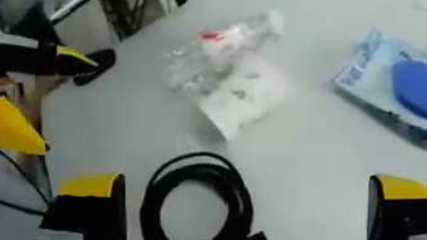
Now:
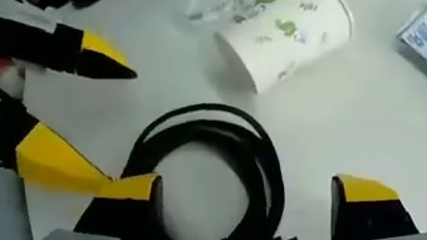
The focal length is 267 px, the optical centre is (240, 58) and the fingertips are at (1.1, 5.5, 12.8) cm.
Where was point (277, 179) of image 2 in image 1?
[245, 193]
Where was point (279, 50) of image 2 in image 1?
[236, 110]
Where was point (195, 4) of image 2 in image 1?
[176, 78]
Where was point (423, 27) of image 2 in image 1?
[354, 69]
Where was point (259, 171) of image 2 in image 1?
[234, 192]
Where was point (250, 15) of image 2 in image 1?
[213, 89]
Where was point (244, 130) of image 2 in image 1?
[219, 166]
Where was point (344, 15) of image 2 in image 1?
[280, 78]
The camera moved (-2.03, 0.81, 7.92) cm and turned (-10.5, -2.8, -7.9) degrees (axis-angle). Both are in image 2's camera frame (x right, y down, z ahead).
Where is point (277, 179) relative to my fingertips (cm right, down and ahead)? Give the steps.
Same point in image 1: (245, 193)
Lens distortion: too large to triangulate
Estimated depth: about 13.3 cm
Right of the camera: about 2.0 cm
Down from the camera: about 6.6 cm
From the fingertips = (right, down, depth) - fingertips = (2.0, 6.6, 13.3) - (1.1, 5.5, 12.8) = (0.9, 1.1, 0.5) cm
Would the fingertips close on that exact spot? maybe
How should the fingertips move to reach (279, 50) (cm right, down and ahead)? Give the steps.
Same point in image 1: (236, 110)
Lens distortion: small
Corrected for the turn = (236, 110) rotated by (10.5, 2.8, 7.9) degrees = (245, 60)
Disparity in x = 245 - 279 = -34 px
Pixels from centre = 245 - 240 = 5 px
Depth = (focal length * move right - pixels from centre * move ahead) / disparity = (267 * (-2.03) - 5 * 7.92) / (-34) = (-542.01 - 39.6) / (-34) = -581.61 / (-34) = 17.1 cm
Right of the camera = (x - centre x) * depth / focal length = (279 - 240) * 17.1 / 267 = 2.5 cm
Down from the camera = (y - centre y) * depth / focal length = (50 - 58) * 17.1 / 267 = -0.5 cm
From the fingertips = (right, down, depth) - fingertips = (2.5, -0.5, 17.1) - (1.1, 5.5, 12.8) = (1.4, -6.0, 4.3) cm
Would the fingertips close on that exact spot? no
